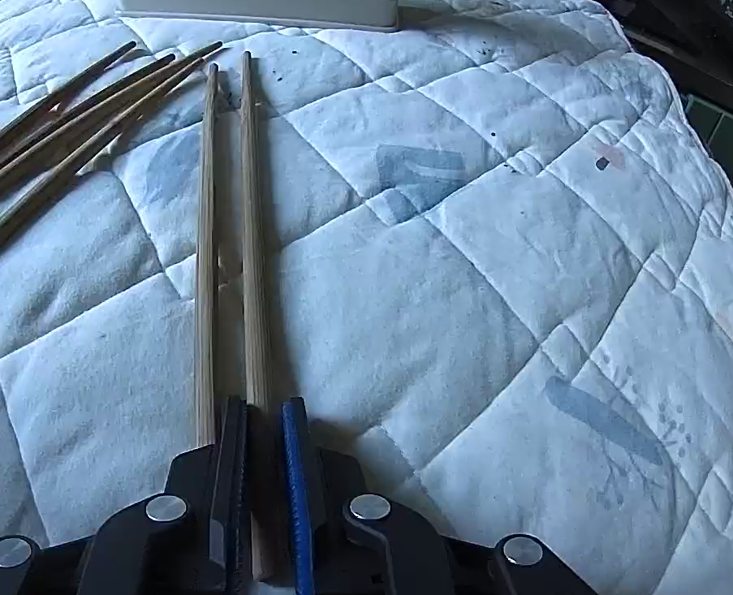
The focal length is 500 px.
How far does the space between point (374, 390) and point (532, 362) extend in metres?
0.053

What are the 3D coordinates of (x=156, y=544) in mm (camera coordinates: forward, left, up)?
(65, 30, -39)

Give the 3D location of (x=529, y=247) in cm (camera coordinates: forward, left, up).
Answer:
(18.2, -6.2, 1.8)

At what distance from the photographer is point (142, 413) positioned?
11.9cm

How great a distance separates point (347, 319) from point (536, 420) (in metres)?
0.064

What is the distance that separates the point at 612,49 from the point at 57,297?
43.2 cm

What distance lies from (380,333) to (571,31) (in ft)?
1.169

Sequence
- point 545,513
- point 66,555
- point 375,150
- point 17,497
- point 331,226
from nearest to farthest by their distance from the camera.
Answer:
point 66,555 < point 17,497 < point 545,513 < point 331,226 < point 375,150

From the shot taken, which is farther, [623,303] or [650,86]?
[650,86]

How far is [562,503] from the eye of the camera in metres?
0.124

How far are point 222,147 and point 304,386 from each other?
0.358 ft

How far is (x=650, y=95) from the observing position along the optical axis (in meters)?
0.302

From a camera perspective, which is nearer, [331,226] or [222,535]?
[222,535]

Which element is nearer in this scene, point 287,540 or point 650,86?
point 287,540

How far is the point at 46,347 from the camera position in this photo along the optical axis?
0.123 m

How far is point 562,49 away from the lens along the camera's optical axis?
32.1 centimetres

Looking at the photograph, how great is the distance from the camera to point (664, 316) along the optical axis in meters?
0.174

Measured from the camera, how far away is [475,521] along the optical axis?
11.8 centimetres

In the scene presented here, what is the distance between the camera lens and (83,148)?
0.170 meters

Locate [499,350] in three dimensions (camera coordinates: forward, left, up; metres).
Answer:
(0.152, -0.042, -0.016)

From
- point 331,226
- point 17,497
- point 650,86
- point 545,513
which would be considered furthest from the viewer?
point 650,86

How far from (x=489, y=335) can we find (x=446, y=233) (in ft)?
0.142

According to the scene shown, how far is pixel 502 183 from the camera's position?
0.203 m
